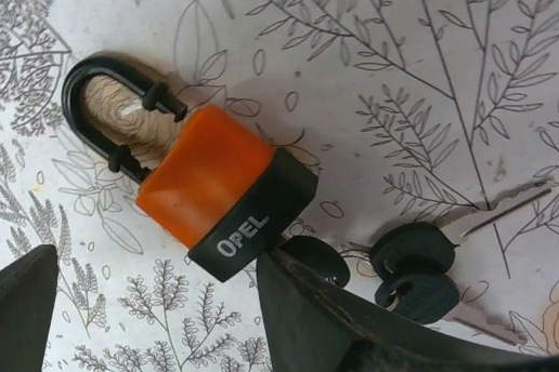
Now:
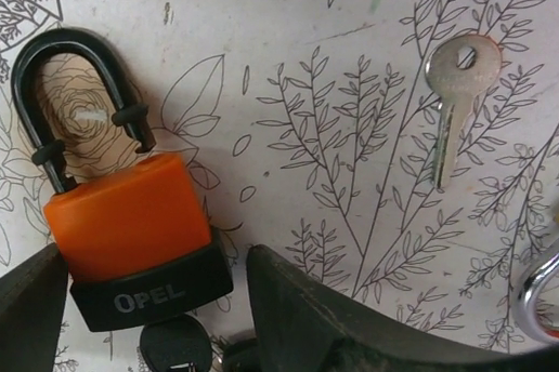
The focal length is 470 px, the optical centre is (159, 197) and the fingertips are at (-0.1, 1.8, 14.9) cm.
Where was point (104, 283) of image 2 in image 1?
[205, 239]
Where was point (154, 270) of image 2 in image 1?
[233, 211]
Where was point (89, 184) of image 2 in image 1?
[158, 165]
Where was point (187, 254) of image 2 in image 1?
[253, 181]
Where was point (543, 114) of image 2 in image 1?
out of view
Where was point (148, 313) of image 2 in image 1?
[251, 247]
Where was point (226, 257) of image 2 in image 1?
[307, 167]
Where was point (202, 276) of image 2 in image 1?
[275, 197]
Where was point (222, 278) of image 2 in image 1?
[296, 187]
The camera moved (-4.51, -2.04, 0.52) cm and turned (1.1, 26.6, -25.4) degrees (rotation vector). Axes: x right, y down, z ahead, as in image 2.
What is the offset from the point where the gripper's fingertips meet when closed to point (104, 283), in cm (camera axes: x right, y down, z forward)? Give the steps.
Match in image 1: (205, 239)
Lens distortion: small
Without the rotation = (205, 239) rotated by (-1.1, -26.6, 25.4) degrees = (-41, 217)
Disparity in x = -41 - 104 = -145 px
Pixels from centre = -41 - 159 = -200 px
Depth = (focal length · move right - pixels from centre · move ahead) / disparity = (470 · (-4.51) - (-200) · 0.52) / (-145) = (-2119.7 - (-104)) / (-145) = -2015.7 / (-145) = 13.9 cm
Right of the camera = (x - centre x) · depth / focal length = (104 - 159) · 13.9 / 470 = -1.6 cm
Down from the camera = (y - centre y) · depth / focal length = (283 - 197) · 13.9 / 470 = 2.5 cm
From the fingertips = (right, down, depth) - fingertips = (-1.6, 2.5, 13.9) - (-0.1, 1.8, 14.9) = (-1.5, 0.7, -1.0) cm
If I closed now, would that point be between the fingertips? yes
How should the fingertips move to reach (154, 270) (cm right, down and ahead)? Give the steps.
Match in image 1: (233, 211)
Lens distortion: small
Without the rotation = (233, 211) rotated by (-1.1, -26.6, 25.4) degrees = (1, 202)
Disparity in x = 1 - 154 = -153 px
Pixels from centre = 1 - 159 = -158 px
Depth = (focal length · move right - pixels from centre · move ahead) / disparity = (470 · (-4.51) - (-158) · 0.52) / (-153) = (-2119.7 - (-82.16)) / (-153) = -2037.54 / (-153) = 13.3 cm
Right of the camera = (x - centre x) · depth / focal length = (154 - 159) · 13.3 / 470 = -0.1 cm
Down from the camera = (y - centre y) · depth / focal length = (270 - 197) · 13.3 / 470 = 2.1 cm
From the fingertips = (right, down, depth) - fingertips = (-0.1, 2.1, 13.3) - (-0.1, 1.8, 14.9) = (0.0, 0.3, -1.6) cm
If I closed now, would that point be between the fingertips? maybe
